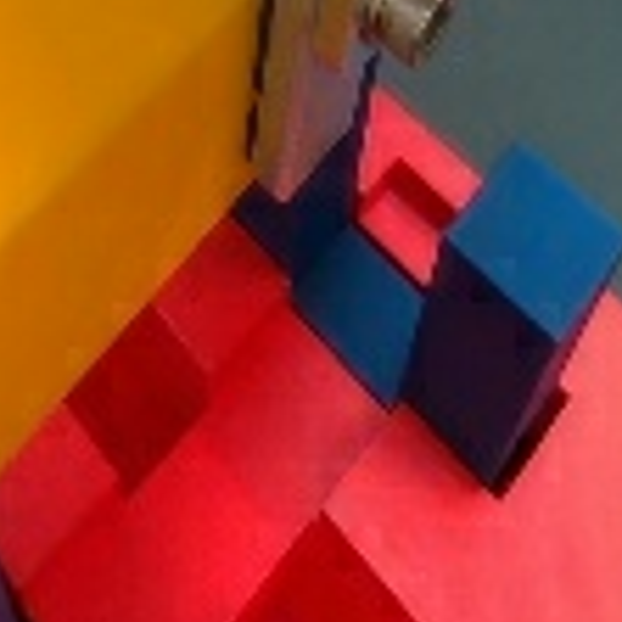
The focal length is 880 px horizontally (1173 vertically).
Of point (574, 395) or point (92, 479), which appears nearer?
point (92, 479)

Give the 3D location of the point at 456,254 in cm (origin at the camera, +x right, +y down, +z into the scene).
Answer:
(3.2, -1.0, 20.7)

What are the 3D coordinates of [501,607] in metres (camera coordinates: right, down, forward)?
(0.045, 0.054, 0.231)

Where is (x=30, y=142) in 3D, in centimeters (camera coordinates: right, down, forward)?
(-3.2, -1.5, 9.7)

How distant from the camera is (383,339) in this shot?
27.0cm

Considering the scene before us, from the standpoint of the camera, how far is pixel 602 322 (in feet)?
0.882

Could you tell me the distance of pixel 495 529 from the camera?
0.240 metres

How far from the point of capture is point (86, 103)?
0.331 ft

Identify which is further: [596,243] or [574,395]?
[574,395]

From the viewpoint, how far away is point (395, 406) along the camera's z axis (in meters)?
0.256

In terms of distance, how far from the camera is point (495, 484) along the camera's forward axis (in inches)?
9.67

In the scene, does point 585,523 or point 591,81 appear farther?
point 591,81

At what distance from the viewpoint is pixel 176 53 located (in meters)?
0.106

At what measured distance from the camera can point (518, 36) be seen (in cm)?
39.5

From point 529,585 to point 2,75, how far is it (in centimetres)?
17.7

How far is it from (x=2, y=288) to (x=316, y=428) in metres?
0.166

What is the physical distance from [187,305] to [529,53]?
0.202m

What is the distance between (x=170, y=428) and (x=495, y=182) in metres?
0.122

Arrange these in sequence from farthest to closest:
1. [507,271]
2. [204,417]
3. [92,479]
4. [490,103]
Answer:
[490,103] → [204,417] → [92,479] → [507,271]

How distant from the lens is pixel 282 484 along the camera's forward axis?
0.248 metres

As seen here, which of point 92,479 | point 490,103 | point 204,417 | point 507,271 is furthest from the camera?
point 490,103

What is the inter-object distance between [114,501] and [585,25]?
27.0 cm
